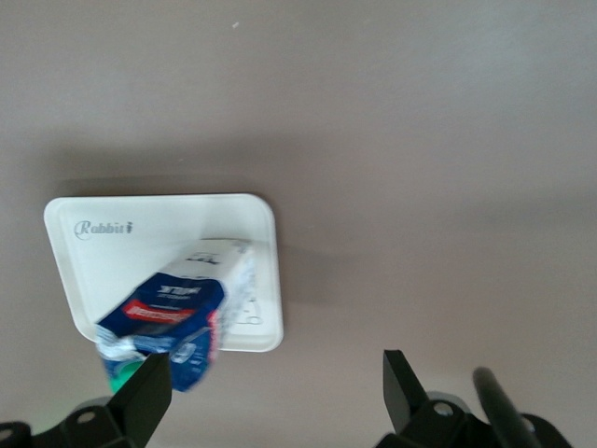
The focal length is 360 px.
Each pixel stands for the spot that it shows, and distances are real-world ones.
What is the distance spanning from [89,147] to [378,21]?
0.356 metres

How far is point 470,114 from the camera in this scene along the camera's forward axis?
36.5 centimetres

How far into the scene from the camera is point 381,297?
0.446m

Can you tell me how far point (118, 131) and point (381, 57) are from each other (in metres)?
0.307

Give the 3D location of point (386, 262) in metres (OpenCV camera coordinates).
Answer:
(0.102, 0.044, 0.430)

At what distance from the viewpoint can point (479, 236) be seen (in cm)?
40.5

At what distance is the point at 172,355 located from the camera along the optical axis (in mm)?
268

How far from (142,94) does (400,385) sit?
40.6cm

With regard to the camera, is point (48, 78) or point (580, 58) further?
point (48, 78)

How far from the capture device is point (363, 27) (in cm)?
35.3

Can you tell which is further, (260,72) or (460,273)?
(460,273)

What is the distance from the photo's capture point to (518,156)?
0.371m

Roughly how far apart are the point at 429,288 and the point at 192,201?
0.303 m

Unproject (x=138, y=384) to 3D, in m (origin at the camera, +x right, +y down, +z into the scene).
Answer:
(-0.056, 0.055, 0.124)

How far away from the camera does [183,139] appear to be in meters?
0.413

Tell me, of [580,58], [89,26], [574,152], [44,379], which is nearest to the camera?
[580,58]

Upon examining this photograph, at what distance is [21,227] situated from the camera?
1.578ft
